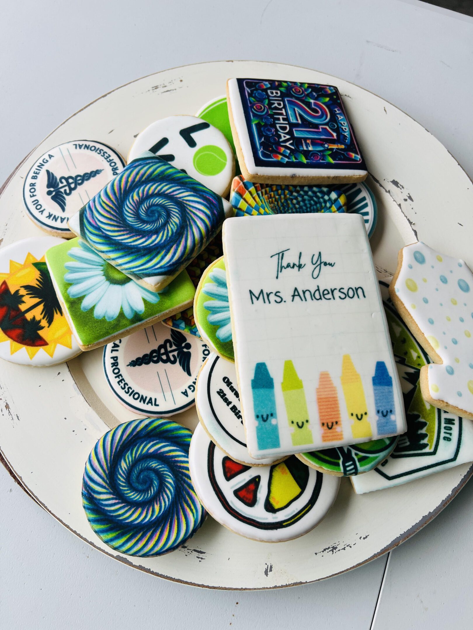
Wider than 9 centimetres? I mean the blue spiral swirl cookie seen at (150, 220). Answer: No
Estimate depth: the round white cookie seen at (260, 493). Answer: About 32 centimetres
